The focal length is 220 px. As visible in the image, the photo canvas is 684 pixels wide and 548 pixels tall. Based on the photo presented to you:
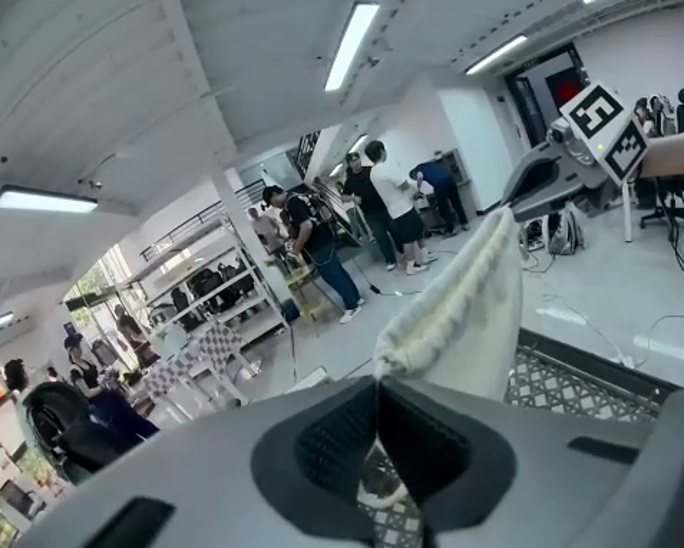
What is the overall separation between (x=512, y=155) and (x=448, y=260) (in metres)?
3.466

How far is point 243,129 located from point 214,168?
2.485 ft

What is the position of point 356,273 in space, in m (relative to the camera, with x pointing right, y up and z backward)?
(0.268, 0.014, -4.090)

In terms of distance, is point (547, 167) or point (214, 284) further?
point (214, 284)

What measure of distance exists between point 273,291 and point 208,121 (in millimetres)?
2595

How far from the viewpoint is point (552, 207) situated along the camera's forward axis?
0.580 feet

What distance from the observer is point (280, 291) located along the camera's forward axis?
3547 millimetres

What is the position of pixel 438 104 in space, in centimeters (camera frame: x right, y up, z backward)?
(157.8, 298.8, -292.4)

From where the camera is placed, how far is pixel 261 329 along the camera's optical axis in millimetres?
3201

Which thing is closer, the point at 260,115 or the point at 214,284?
the point at 260,115

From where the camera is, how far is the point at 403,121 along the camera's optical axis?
12.398 feet

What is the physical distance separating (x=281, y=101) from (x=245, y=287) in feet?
9.704

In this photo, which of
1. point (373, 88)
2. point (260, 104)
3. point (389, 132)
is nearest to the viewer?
point (260, 104)

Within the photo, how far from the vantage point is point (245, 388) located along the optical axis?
2.278m

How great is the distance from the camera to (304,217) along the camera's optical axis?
2.073 m

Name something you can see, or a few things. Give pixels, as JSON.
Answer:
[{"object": "drawstring", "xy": [380, 372]}]

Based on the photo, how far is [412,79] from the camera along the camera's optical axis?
2994 mm

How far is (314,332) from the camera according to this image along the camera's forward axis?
2709 mm
